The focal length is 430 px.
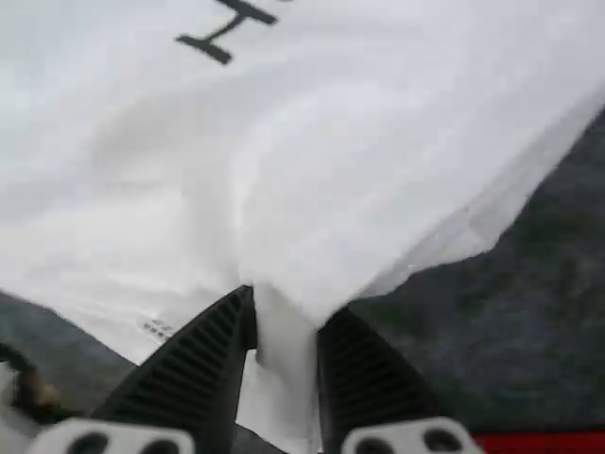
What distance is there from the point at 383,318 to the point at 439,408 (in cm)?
8.0

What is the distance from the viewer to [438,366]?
0.173 metres

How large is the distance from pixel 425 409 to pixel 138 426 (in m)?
0.053

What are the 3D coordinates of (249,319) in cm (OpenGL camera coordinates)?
(-1.7, -2.5, -11.5)

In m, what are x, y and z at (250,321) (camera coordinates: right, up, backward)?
(-0.017, -0.025, -0.116)

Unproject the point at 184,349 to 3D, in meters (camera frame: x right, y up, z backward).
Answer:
(-0.029, -0.028, -0.098)

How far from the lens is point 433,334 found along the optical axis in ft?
0.540

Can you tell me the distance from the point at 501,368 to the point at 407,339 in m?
0.039

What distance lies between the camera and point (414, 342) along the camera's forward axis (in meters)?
0.168

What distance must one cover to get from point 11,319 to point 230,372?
6.22 inches

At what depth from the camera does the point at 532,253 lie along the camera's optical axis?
14.0 cm

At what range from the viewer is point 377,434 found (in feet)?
0.245

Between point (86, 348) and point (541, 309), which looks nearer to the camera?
point (541, 309)

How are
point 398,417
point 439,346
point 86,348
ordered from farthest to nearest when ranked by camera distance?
point 86,348
point 439,346
point 398,417

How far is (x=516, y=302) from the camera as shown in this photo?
151 mm

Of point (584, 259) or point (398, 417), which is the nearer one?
point (398, 417)

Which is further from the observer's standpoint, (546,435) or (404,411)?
(546,435)

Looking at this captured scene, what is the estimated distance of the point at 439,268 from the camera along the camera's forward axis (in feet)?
0.486

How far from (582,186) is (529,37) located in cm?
4.7

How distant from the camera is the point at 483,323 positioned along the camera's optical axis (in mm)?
158

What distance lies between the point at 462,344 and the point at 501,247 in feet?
0.151

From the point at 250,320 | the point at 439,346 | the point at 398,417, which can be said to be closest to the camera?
the point at 398,417

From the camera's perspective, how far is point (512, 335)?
15.9 centimetres
